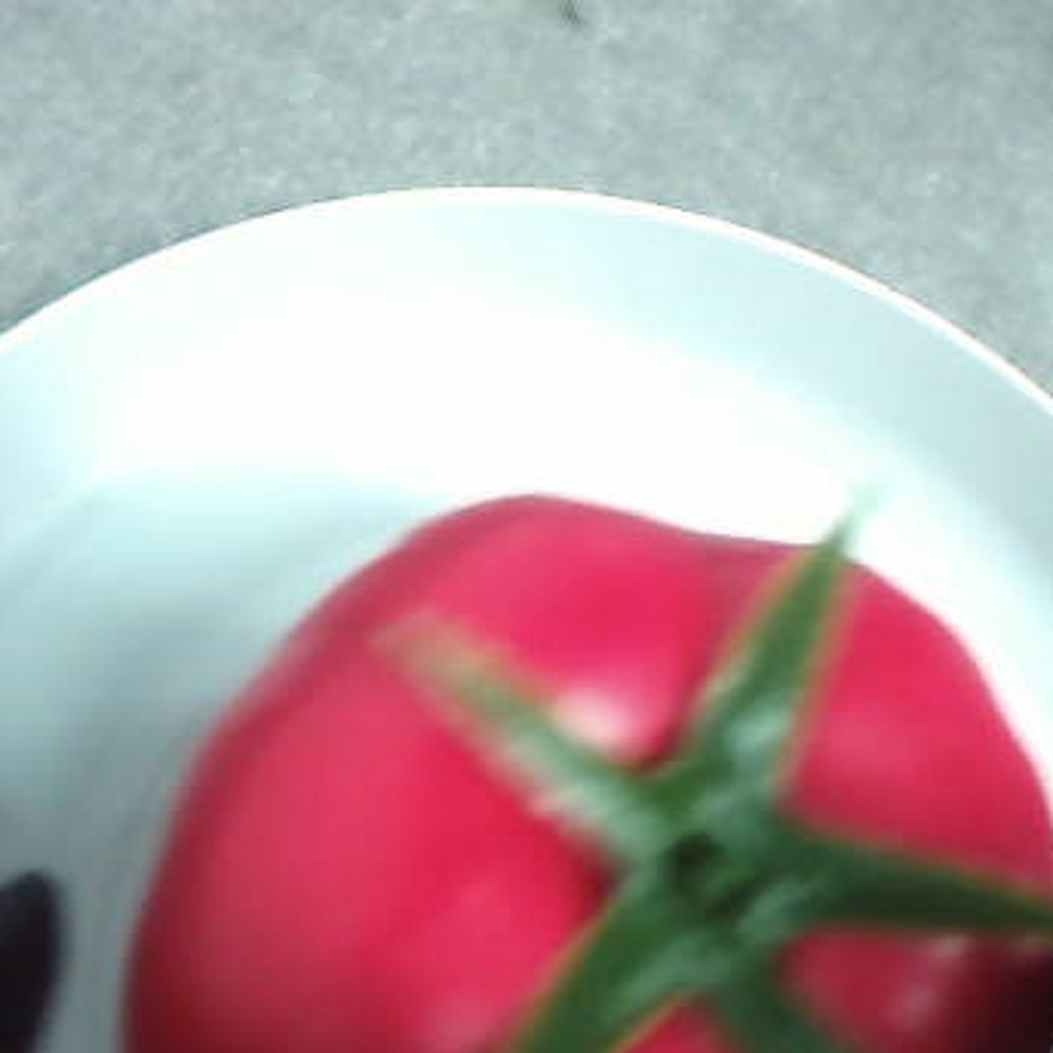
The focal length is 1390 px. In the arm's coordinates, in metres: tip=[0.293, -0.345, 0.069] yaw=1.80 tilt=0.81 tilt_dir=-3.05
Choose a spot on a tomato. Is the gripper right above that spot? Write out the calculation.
Tomato: at (597, 904)
Going straight down, the gripper lands at: (568, 901)
Gap right in the image ~ -0.004 m
Gap up in the image ~ -0.006 m
Image right, in the arm's axes = (cos(yaw), sin(yaw)) = (cos(1.80), sin(1.80)) = (-0.227, 0.974)
Image up, in the arm's axes = (-sin(yaw), cos(yaw)) = (-0.974, -0.227)
Move = gap right * image right + gap up * image up = -0.004 * (-0.227, 0.974) + (-0.006) * (-0.974, -0.227) = (0.007, -0.003) m
Goal = tip + move = (0.293, -0.345) + (0.007, -0.003) = (0.300, -0.348) m
Length of the move = sqrt(0.007**2 + (-0.003)**2) = 0.008 m
Lined up (within 0.02 m)? 0.008 < 0.02, so yes
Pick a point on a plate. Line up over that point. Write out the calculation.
Plate: at (323, 351)
Going straight down, the gripper lands at: (568, 901)
Gap right in the image ~ -0.027 m
Gap up in the image ~ 0.074 m
Image right, in the arm's axes = (cos(yaw), sin(yaw)) = (cos(1.80), sin(1.80)) = (-0.227, 0.974)
Image up, in the arm's axes = (-sin(yaw), cos(yaw)) = (-0.974, -0.227)
Move = gap right * image right + gap up * image up = -0.027 * (-0.227, 0.974) + 0.074 * (-0.974, -0.227) = (-0.066, -0.043) m
Goal = tip + move = (0.293, -0.345) + (-0.066, -0.043) = (0.227, -0.388) m
Length of the move = sqrt((-0.066)**2 + (-0.043)**2) = 0.079 m
Lined up already (within 0.02 m)? 0.079 >= 0.02, so no
